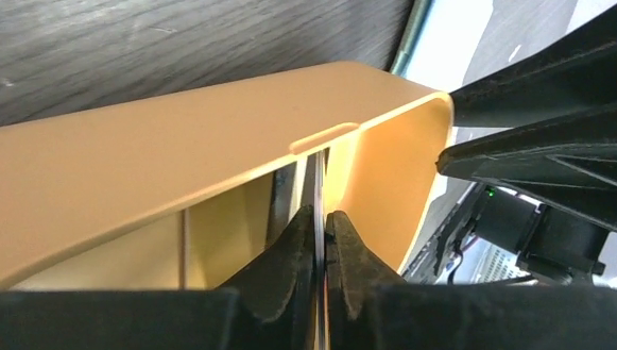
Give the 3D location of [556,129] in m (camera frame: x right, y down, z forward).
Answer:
(0.080, -0.015, 0.143)

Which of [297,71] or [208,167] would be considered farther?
[297,71]

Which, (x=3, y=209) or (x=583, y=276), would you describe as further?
(x=583, y=276)

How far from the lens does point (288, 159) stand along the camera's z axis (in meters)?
0.10

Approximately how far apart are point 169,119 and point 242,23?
4.0 cm

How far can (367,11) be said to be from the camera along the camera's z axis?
174 mm

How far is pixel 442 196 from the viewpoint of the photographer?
0.41m

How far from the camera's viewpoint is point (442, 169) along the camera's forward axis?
16.4 centimetres

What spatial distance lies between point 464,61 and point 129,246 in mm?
224

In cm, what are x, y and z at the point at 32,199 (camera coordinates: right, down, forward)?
(-4.2, 0.4, 7.1)

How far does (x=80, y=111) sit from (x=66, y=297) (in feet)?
0.24

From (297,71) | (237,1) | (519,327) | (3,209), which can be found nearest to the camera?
(519,327)

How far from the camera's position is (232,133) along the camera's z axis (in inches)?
3.92

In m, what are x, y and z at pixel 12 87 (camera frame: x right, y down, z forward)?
(-0.055, -0.016, 0.086)

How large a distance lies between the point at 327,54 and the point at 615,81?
10.1cm

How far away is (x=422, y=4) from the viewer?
198 mm

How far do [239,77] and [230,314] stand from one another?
0.341 ft

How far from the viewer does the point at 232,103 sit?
11.3cm

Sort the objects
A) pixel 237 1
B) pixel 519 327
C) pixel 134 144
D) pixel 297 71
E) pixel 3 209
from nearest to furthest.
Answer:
1. pixel 519 327
2. pixel 3 209
3. pixel 134 144
4. pixel 237 1
5. pixel 297 71

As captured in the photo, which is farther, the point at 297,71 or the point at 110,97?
the point at 297,71

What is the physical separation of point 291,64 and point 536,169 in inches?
3.72

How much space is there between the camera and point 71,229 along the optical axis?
0.07m

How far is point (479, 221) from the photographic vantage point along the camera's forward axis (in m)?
0.53
